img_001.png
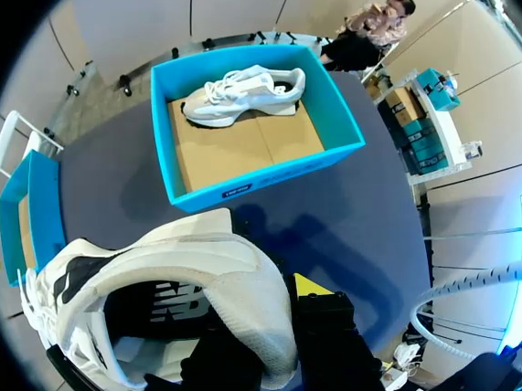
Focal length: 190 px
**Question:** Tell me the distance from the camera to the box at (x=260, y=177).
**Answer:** 30.1 centimeters

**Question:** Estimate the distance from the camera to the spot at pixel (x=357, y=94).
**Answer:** 55.6 centimeters

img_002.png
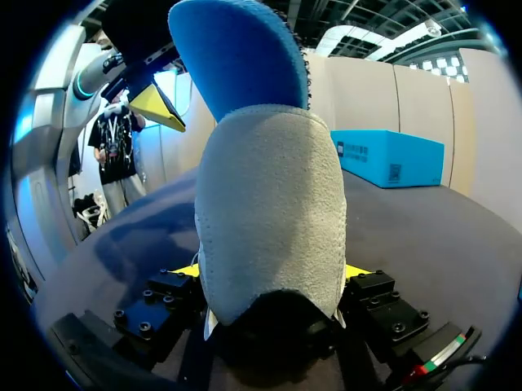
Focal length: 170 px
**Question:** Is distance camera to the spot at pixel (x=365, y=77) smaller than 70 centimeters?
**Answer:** nope

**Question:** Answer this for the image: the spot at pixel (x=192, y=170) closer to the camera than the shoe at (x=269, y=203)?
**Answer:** nope

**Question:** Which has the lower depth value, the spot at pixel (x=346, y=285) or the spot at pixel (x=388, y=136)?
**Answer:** the spot at pixel (x=346, y=285)

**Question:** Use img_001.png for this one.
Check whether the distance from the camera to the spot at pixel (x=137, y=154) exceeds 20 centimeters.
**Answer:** yep

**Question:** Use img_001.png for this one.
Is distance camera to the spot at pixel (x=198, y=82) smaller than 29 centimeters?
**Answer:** nope

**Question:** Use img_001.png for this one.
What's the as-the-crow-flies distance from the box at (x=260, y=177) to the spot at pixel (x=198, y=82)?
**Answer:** 30.5 centimeters

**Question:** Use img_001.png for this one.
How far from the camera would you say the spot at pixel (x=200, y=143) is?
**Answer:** 41.5 centimeters

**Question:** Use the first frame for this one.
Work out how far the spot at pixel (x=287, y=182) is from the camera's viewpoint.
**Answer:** 44.3 centimeters

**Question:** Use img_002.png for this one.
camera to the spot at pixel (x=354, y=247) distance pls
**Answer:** 17.2 centimeters

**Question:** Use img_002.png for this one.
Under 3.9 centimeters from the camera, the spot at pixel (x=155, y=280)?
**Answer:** nope

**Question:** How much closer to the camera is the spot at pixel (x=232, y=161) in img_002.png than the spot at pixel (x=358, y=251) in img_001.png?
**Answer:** 38.7 centimeters

